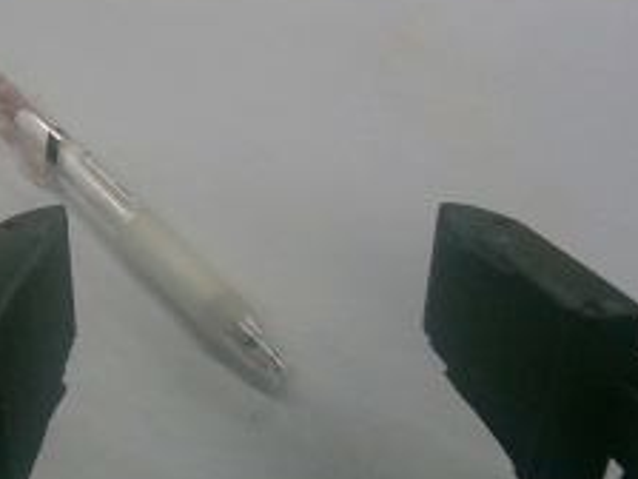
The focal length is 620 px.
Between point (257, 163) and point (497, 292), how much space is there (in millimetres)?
105

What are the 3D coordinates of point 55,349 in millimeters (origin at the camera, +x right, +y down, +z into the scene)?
(-39, 16, 86)

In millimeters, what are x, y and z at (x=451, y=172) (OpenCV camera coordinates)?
(37, -19, 187)

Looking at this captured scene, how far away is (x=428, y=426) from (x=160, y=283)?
0.223ft

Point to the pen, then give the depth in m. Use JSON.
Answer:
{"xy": [123, 218], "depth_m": 0.153}

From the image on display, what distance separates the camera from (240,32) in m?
0.222

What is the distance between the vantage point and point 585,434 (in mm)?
81

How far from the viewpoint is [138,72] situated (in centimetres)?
20.2

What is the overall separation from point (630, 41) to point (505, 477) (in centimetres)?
17.3

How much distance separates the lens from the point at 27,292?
75 mm

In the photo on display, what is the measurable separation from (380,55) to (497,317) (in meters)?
0.150

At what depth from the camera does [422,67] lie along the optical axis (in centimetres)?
21.8

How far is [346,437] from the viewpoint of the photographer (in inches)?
5.22

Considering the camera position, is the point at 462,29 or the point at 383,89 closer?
the point at 383,89

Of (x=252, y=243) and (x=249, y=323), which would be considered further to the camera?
(x=252, y=243)

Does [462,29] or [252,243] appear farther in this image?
[462,29]

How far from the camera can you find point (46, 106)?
0.613 ft

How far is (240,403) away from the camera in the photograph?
134 millimetres
